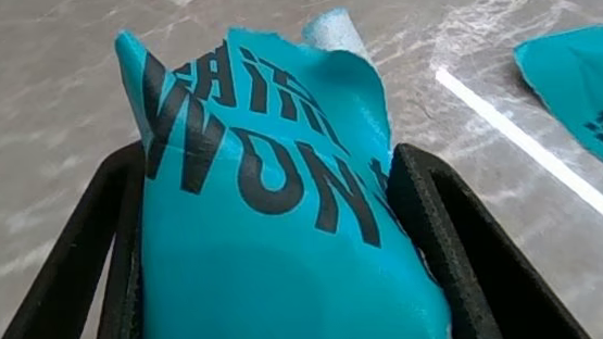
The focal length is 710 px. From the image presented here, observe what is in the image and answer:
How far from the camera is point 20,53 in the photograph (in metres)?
0.30

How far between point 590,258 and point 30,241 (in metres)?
0.20

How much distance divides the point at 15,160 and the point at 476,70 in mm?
195

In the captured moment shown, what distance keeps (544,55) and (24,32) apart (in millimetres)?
225

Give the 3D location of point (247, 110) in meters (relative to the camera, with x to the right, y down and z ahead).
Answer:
(-0.009, -0.009, 0.111)

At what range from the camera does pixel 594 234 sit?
0.870 ft

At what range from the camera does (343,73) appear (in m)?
0.13

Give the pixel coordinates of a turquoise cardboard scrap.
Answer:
(279,286)

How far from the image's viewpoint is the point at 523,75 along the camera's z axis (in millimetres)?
302

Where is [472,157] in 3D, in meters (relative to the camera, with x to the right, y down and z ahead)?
(0.065, -0.004, 0.283)

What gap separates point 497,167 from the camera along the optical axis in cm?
28.0

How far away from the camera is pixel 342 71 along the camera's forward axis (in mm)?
133

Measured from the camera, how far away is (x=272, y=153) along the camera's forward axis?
0.10 metres

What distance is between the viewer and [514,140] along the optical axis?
0.949ft
